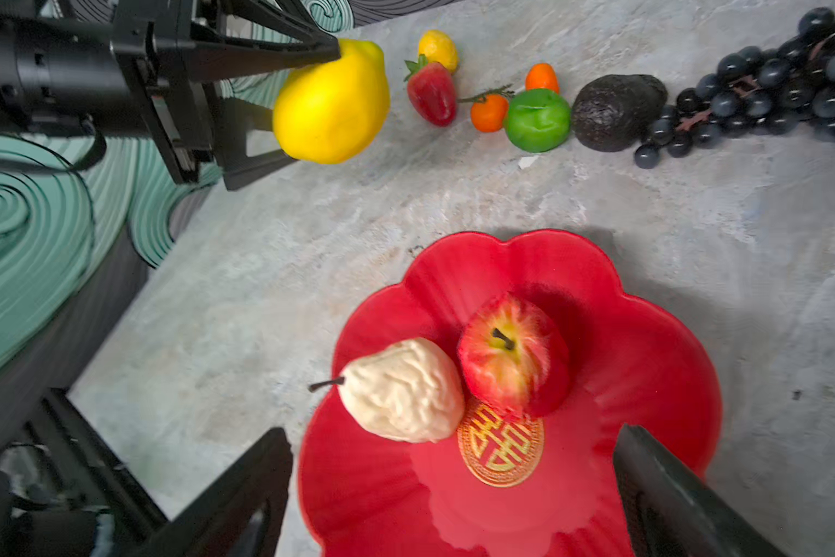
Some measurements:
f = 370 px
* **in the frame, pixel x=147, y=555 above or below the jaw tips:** below
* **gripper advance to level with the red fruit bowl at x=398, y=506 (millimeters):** 83
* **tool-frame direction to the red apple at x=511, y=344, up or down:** down
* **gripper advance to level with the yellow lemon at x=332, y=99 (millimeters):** 183
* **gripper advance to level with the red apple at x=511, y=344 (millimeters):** 101
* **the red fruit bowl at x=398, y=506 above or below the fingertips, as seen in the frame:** below
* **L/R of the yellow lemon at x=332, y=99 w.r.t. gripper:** left
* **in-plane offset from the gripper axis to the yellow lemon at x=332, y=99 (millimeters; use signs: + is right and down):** [-72, -54]
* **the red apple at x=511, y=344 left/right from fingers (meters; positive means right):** 0.04
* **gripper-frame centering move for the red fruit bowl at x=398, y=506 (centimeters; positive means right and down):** [-3, 18]
